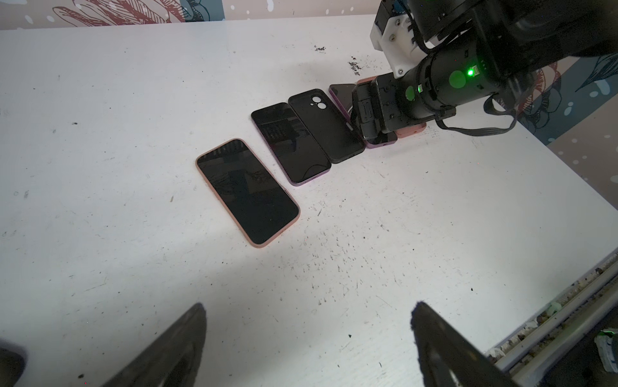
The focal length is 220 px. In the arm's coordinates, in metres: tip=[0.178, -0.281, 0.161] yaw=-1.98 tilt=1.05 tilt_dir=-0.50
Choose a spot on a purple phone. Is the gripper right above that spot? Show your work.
Purple phone: pixel (340, 90)
Spot straight below the gripper: (282, 329)
Gap right in the image: about 0.092 m
Gap up in the image: about 0.370 m
Image right, in the arm's axes = (cos(yaw), sin(yaw)) = (cos(-1.98), sin(-1.98)) = (-0.398, -0.917)
Image up, in the arm's axes = (-sin(yaw), cos(yaw)) = (0.917, -0.398)
Move = gap right * image right + gap up * image up = 0.092 * (-0.398, -0.917) + 0.370 * (0.917, -0.398) = (0.303, -0.232) m
Goal = tip + move = (0.178, -0.281) + (0.303, -0.232) = (0.481, -0.513) m
Length of the move = sqrt(0.303^2 + (-0.232)^2) = 0.382 m
Lined up (within 0.02 m)? 0.382 >= 0.02, so no
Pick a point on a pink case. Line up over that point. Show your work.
Pink case: pixel (213, 190)
Spot straight below the gripper: (282, 329)
Gap right in the image: about -0.096 m
Gap up in the image: about 0.143 m
Image right, in the arm's axes = (cos(yaw), sin(yaw)) = (cos(-1.98), sin(-1.98)) = (-0.398, -0.917)
Image up, in the arm's axes = (-sin(yaw), cos(yaw)) = (0.917, -0.398)
Move = gap right * image right + gap up * image up = -0.096 * (-0.398, -0.917) + 0.143 * (0.917, -0.398) = (0.169, 0.031) m
Goal = tip + move = (0.178, -0.281) + (0.169, 0.031) = (0.347, -0.250) m
Length of the move = sqrt(0.169^2 + 0.031^2) = 0.172 m
Lined up to begin with (within 0.02 m)? 0.172 >= 0.02, so no
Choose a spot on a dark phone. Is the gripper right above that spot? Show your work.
Dark phone: pixel (318, 113)
Spot straight below the gripper: (282, 329)
Gap right in the image: about 0.048 m
Gap up in the image: about 0.303 m
Image right, in the arm's axes = (cos(yaw), sin(yaw)) = (cos(-1.98), sin(-1.98)) = (-0.398, -0.917)
Image up, in the arm's axes = (-sin(yaw), cos(yaw)) = (0.917, -0.398)
Move = gap right * image right + gap up * image up = 0.048 * (-0.398, -0.917) + 0.303 * (0.917, -0.398) = (0.259, -0.165) m
Goal = tip + move = (0.178, -0.281) + (0.259, -0.165) = (0.437, -0.446) m
Length of the move = sqrt(0.259^2 + (-0.165)^2) = 0.307 m
Lined up (within 0.02 m)? 0.307 >= 0.02, so no
